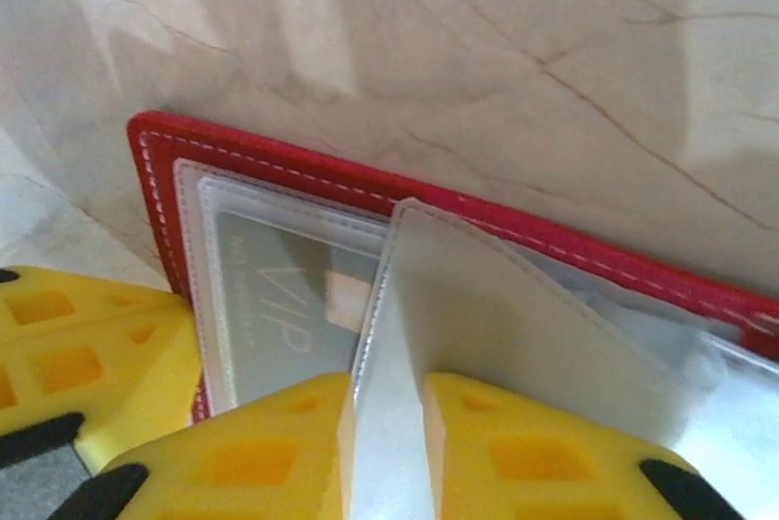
Estimate the left/right move needed to align the gripper with the holder at (535, 224).
Should be 19 mm right.
How far left/right must the TCP travel to sit in line with the pocket at (286, 271)?
For the pocket at (286, 271): 18 mm left.
Looking down the gripper's axis, how far ahead of the tips is the pocket at (286, 271)?
16 mm.
How much distance separates the camera from the holder at (535, 224)?
Roughly 76 mm.
